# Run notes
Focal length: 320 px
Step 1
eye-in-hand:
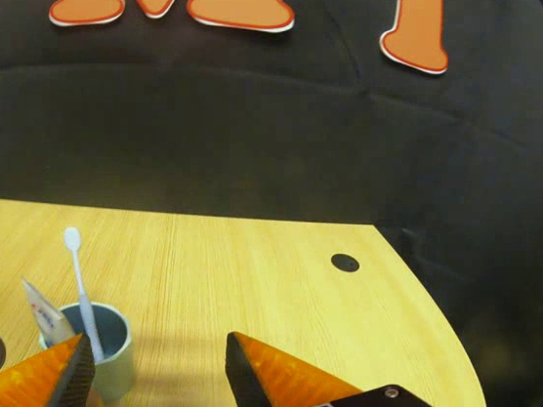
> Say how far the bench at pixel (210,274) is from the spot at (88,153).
About 305 millimeters.
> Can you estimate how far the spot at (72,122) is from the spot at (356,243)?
About 562 millimeters.
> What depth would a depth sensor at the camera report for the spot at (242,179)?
About 539 millimeters.
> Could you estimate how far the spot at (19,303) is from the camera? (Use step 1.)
About 271 millimeters.
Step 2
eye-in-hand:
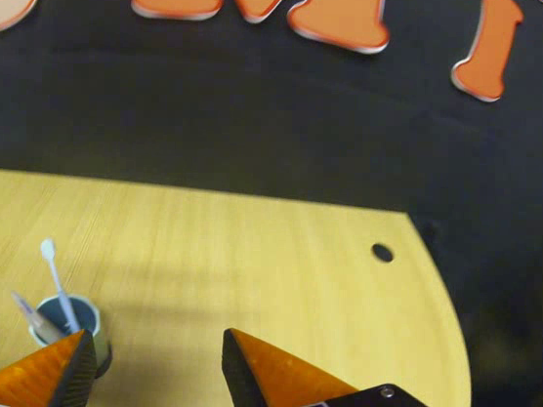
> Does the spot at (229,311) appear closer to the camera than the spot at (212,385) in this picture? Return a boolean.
False
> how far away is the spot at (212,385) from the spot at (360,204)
About 437 millimeters.
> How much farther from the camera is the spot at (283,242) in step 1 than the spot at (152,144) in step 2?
89 millimeters.
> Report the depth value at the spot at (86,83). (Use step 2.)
About 355 millimeters.
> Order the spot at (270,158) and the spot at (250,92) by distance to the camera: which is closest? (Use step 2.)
The spot at (250,92).
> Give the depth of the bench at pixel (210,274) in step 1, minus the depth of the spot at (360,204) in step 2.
-173 millimeters.
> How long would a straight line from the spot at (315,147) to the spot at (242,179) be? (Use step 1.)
About 141 millimeters.
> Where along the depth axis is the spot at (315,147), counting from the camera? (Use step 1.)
About 525 millimeters.
